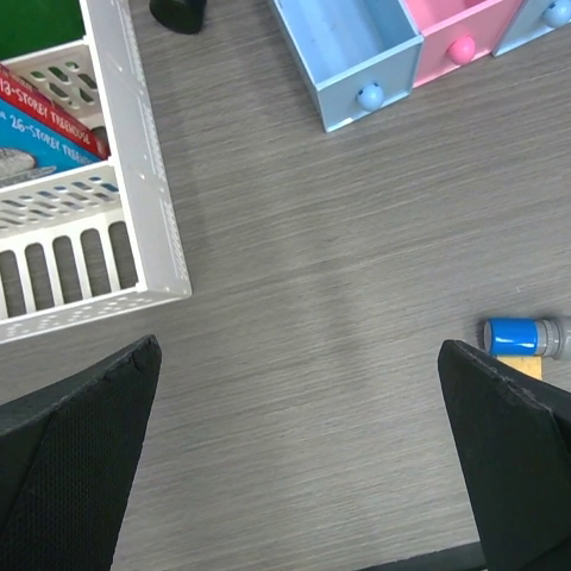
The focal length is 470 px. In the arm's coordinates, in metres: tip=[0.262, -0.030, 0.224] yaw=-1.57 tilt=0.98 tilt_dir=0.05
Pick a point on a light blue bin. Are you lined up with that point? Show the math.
Light blue bin: at (356, 48)
Going straight down, the gripper lands at: (325, 338)
Error right in the picture ≈ 0.026 m
Error up in the picture ≈ 0.231 m
Picture right, in the arm's axes = (cos(yaw), sin(yaw)) = (cos(-1.57), sin(-1.57)) = (0.001, -1.000)
Picture up, in the arm's axes = (-sin(yaw), cos(yaw)) = (1.000, 0.001)
Move = error right × picture right + error up × picture up = 0.026 × (0.001, -1.000) + 0.231 × (1.000, 0.001) = (0.231, -0.026) m
Target = tip + move = (0.262, -0.030) + (0.231, -0.026) = (0.493, -0.056) m
Length of the move = √(0.231² + (-0.026)²) = 0.232 m
Lined up (within 0.02 m)? 0.232 ≥ 0.02, so no
